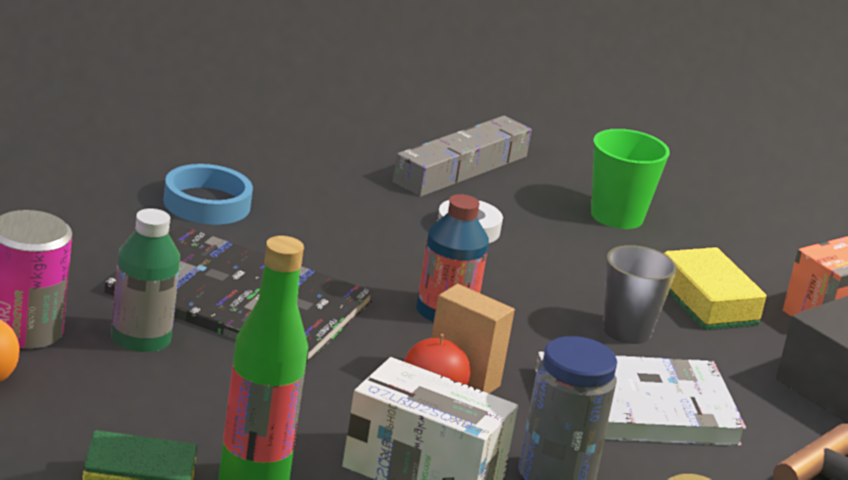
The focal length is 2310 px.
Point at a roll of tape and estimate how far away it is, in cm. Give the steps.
Location: (207, 207)
Opposite edges: (165, 189), (250, 199)
Apparent span = √((250 - 165)² + (199 - 189)²) = 86 px
Real span ≈ 8.8 cm
Depth = focal length × real span / apparent span = 2310 × 8.8 / 86 = 236.4 cm
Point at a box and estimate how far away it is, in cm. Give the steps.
Location: (426, 428)
Opposite edges: (351, 412), (510, 443)
Apparent span = √((510 - 351)² + (443 - 412)²) = 162 px
Real span ≈ 14.1 cm
Depth = focal length × real span / apparent span = 2310 × 14.1 / 162 = 201.1 cm
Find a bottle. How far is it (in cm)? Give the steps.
Location: (267, 374)
Opposite edges: (234, 355), (305, 364)
Apparent span = √((305 - 234)² + (364 - 355)²) = 72 px
Real span ≈ 5.8 cm
Depth = focal length × real span / apparent span = 2310 × 5.8 / 72 = 186.1 cm
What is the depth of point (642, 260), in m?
2.307
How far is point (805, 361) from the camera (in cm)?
223.4
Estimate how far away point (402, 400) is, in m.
1.976
